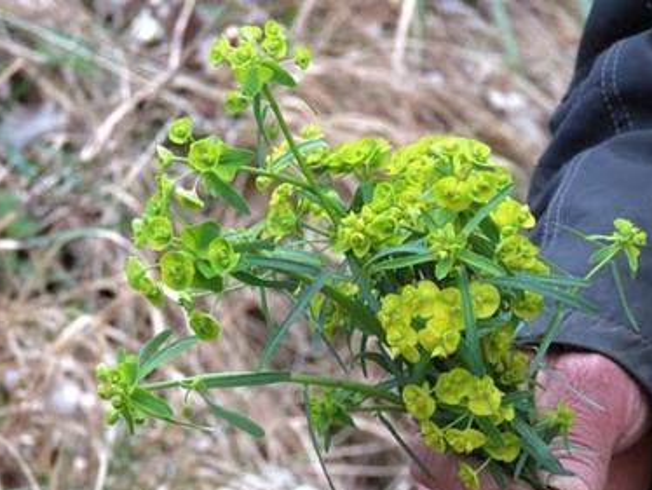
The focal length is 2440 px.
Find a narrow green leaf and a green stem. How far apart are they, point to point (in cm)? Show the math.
Narrow green leaf: pixel (316, 442), depth ≈ 98.6 cm
Green stem: pixel (276, 379), depth ≈ 93.8 cm
Difference across the image ≈ 3.1 cm
Depth difference = 98.6 - 93.8 = 4.8 cm
Total distance = √(difference across the image² + depth difference²) = √(3.1² + 4.8²) = 5.7 cm
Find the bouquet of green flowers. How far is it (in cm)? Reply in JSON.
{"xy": [359, 278], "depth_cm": 92.5}
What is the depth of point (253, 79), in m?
0.900
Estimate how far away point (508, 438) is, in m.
0.958
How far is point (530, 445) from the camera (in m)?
0.964
